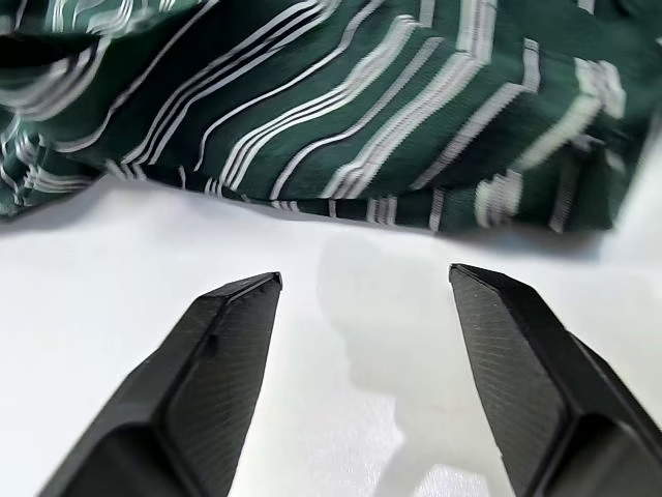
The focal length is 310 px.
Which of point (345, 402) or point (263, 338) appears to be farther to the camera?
point (345, 402)

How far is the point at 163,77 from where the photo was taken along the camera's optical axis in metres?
0.16

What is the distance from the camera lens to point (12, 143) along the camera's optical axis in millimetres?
206

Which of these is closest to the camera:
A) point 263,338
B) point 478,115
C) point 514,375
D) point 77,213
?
point 514,375

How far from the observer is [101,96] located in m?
0.15

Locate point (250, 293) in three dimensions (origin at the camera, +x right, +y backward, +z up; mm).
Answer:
(-22, -80, -7)

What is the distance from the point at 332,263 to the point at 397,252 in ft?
0.11

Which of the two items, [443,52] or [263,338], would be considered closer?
[263,338]

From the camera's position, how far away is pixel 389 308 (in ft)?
0.47

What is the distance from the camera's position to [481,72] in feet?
0.40

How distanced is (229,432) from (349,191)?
0.11 meters

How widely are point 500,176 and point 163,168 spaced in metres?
0.19

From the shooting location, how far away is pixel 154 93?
162 mm

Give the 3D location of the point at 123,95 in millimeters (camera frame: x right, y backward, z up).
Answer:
(-108, -158, 86)

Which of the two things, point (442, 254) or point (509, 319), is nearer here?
point (509, 319)

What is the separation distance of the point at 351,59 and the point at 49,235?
0.22 metres

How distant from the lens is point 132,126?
17.3 cm

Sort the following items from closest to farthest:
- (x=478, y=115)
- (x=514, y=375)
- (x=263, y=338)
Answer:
(x=514, y=375)
(x=263, y=338)
(x=478, y=115)

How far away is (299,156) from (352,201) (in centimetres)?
3.4

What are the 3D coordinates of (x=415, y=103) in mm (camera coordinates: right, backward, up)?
(33, -134, 70)

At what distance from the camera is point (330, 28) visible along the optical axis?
0.14 meters

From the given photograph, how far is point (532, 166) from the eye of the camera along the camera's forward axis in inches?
4.97

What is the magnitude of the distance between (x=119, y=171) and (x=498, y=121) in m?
0.21
